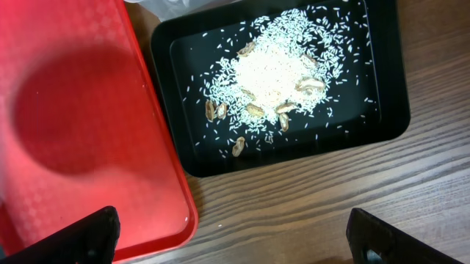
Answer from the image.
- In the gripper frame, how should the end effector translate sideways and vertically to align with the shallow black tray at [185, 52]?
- 62 millimetres left and 37 millimetres up
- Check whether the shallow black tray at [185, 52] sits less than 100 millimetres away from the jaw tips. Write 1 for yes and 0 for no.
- 0
